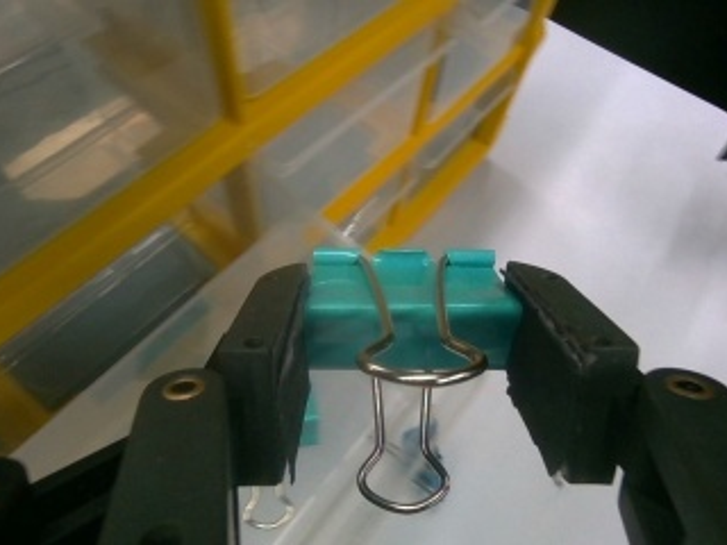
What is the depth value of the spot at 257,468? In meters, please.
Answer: about 0.073 meters
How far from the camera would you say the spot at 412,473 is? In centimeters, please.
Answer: about 31.2 centimeters
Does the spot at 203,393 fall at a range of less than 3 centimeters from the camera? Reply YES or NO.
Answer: NO
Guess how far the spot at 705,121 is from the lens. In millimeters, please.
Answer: about 499 millimeters
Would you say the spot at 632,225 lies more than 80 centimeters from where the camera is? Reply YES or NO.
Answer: NO
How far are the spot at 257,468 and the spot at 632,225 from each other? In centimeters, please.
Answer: about 43.8 centimeters
